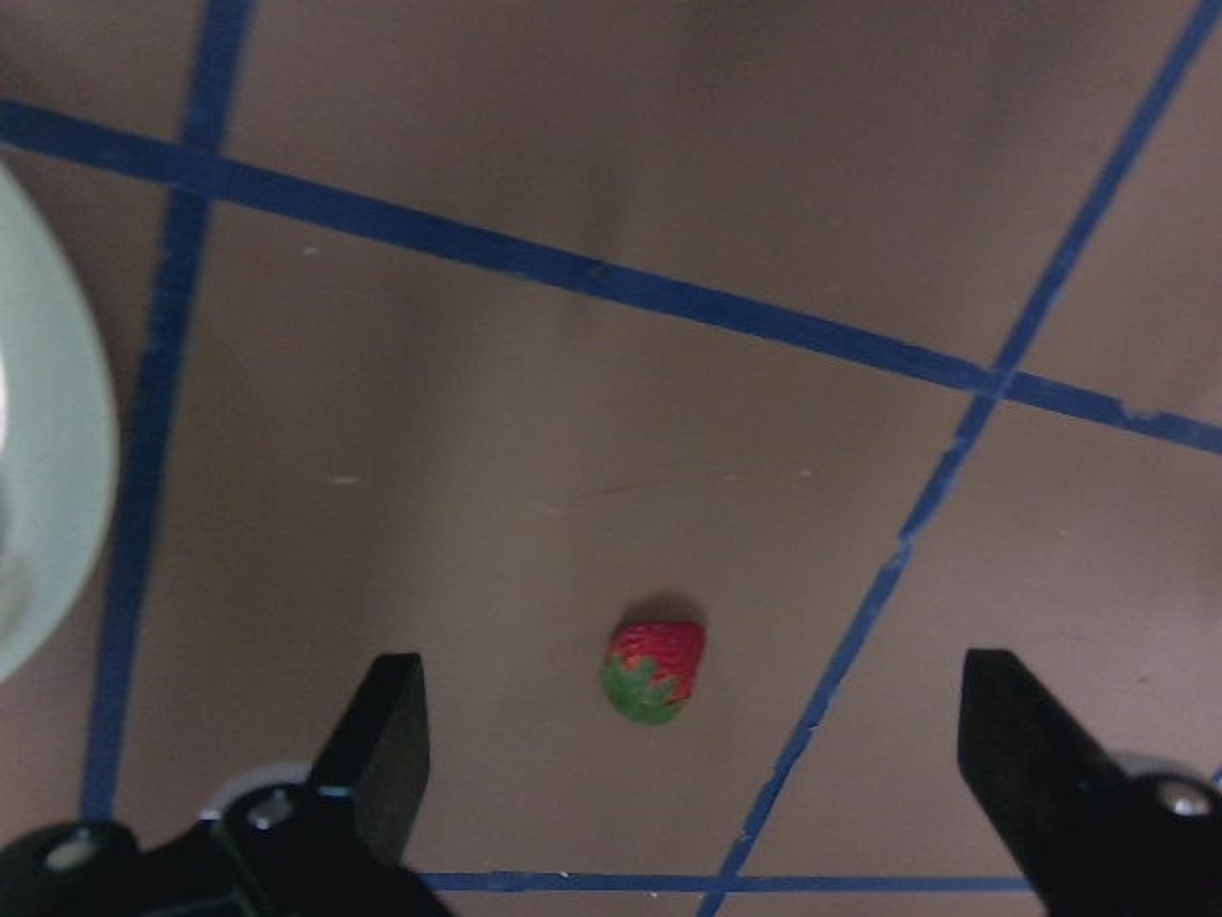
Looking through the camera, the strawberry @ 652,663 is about 0.304m away.
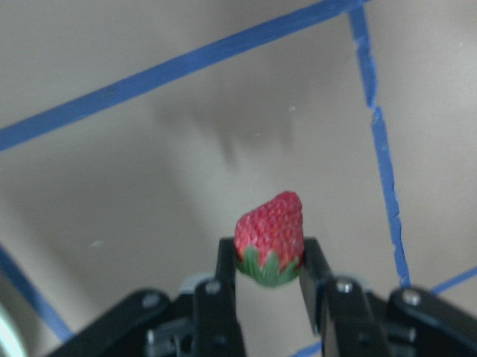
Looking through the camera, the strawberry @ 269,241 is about 0.137m away.
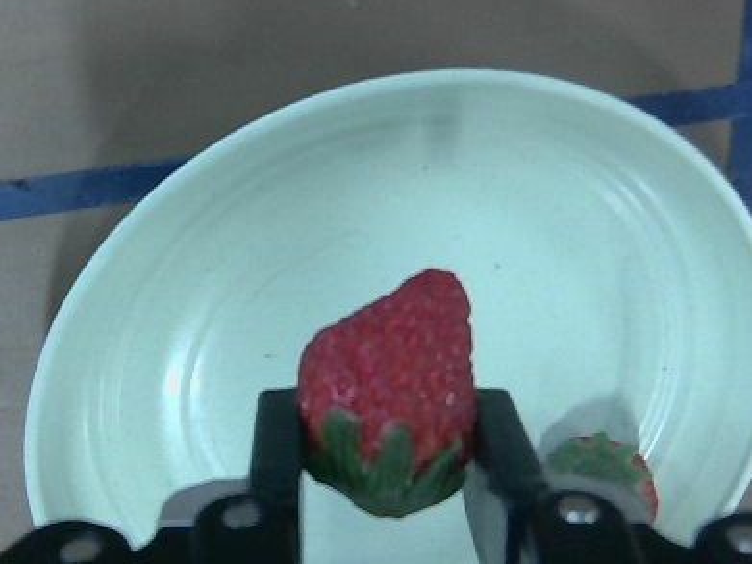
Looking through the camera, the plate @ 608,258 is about 0.237m away.
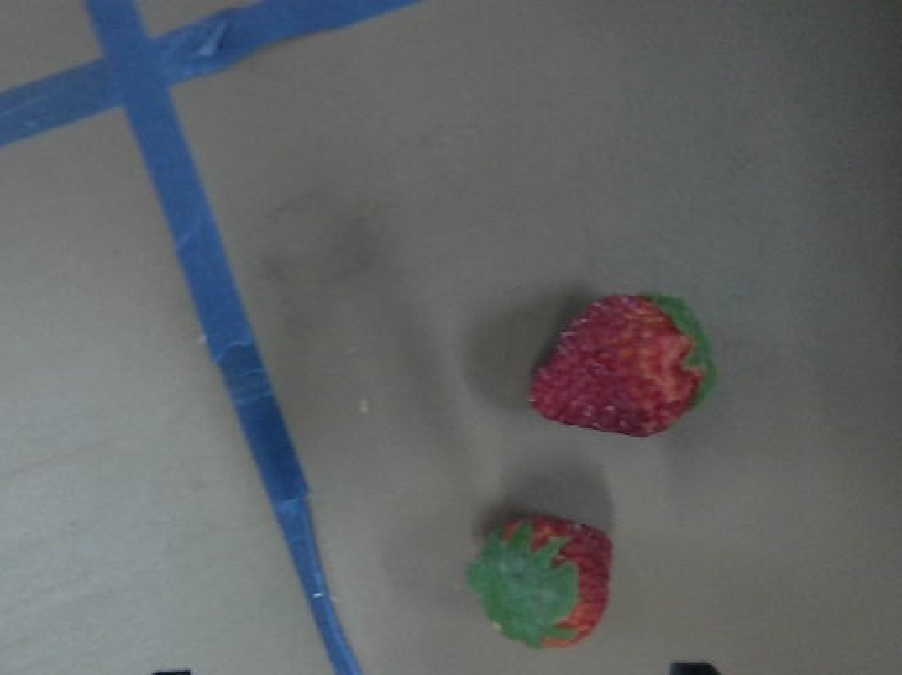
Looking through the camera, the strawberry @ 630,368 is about 0.165m away.
